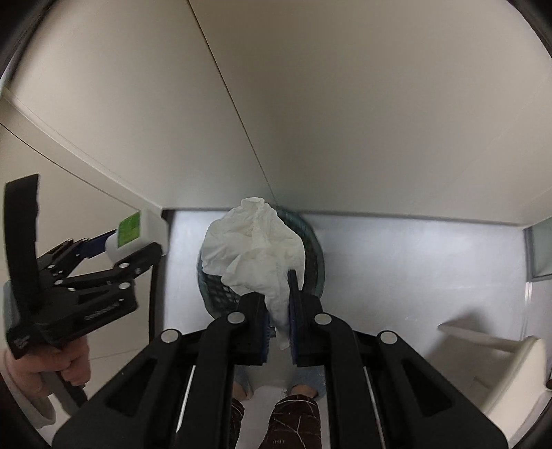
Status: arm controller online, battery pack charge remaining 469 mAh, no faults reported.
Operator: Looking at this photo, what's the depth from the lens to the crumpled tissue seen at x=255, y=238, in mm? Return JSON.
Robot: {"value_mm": 126}
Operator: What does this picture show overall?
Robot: Black grippers hold a crumpled white tissue above a dark round object on a pale floor, with another black gripper and a hand at the left and a person's feet below.
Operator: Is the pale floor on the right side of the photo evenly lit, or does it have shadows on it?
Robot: It has shadows
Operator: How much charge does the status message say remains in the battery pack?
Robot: 469 mAh
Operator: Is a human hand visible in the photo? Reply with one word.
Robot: Yes
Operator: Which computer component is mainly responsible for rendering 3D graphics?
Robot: The graphics card (GPU)
